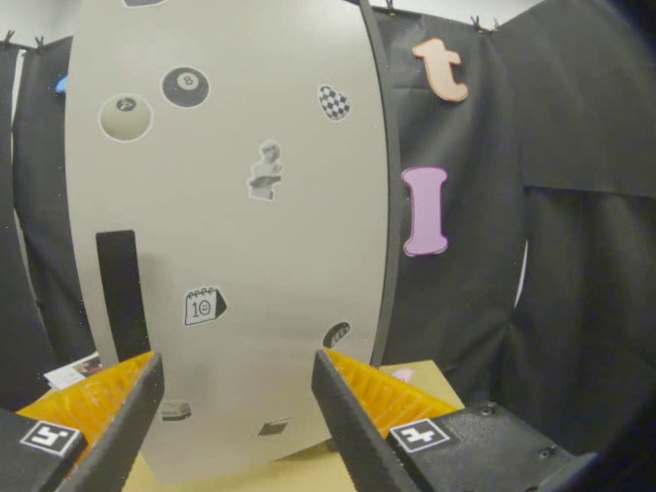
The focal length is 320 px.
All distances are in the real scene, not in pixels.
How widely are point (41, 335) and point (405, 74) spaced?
1.643 m

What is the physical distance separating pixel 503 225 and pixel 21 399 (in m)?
1.893

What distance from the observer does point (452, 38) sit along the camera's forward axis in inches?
35.48

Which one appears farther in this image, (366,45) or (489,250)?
(489,250)

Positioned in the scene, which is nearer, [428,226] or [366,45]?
[366,45]

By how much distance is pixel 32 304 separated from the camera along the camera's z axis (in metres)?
0.756

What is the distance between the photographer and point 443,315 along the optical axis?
1.101 meters

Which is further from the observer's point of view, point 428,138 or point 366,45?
point 428,138

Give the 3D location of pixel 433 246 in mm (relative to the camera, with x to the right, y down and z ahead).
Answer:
(353, 1, 1033)

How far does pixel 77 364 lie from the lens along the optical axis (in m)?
0.581

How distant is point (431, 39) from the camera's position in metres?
0.896

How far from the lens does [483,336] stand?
1.152 metres

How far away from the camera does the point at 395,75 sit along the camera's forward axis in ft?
2.999

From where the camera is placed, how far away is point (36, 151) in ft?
2.322

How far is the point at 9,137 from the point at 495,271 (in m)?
1.837

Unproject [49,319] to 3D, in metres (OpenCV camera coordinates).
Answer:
(-0.975, 0.327, 0.826)

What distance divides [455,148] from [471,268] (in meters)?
0.456

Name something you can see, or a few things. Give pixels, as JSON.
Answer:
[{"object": "cabinet", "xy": [229, 217]}]
